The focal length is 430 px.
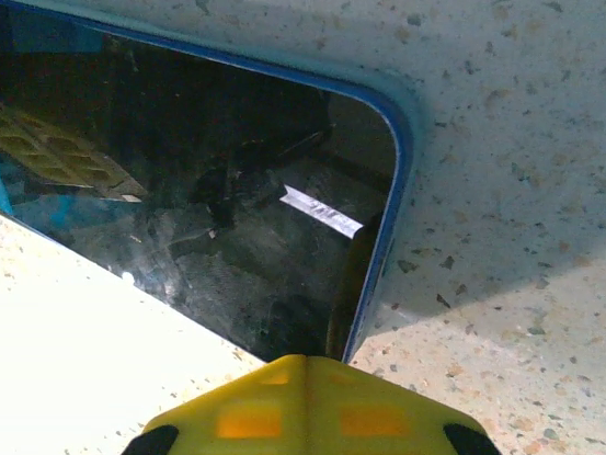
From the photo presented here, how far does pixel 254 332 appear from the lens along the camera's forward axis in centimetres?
12.5

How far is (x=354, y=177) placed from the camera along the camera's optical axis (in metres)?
0.094

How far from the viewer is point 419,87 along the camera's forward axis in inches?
3.55

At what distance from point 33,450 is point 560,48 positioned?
0.282 metres

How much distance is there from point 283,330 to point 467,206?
0.059 m

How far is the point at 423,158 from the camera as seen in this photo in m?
0.095

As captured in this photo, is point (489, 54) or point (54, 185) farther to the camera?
point (54, 185)

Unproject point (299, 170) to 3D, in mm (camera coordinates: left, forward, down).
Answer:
(1, 100, -13)

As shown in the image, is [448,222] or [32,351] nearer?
[448,222]

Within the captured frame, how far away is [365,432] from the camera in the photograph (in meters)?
0.072

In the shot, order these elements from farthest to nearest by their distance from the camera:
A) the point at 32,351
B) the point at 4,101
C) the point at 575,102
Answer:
the point at 32,351, the point at 4,101, the point at 575,102

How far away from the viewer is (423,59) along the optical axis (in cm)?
8.8

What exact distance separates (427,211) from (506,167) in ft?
0.062

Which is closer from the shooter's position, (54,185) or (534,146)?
(534,146)

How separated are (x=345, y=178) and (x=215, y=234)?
0.143 feet

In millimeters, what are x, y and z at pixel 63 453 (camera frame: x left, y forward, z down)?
(118, 211, 111)

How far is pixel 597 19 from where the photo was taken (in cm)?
7.4

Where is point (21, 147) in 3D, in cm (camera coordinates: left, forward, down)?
(9.4, 14.1, -2.7)

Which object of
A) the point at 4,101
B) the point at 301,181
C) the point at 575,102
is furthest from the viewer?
the point at 4,101

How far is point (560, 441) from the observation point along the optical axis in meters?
0.102

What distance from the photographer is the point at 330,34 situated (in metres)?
0.094

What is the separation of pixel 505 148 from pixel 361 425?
0.199ft

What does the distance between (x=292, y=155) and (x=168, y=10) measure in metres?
0.052
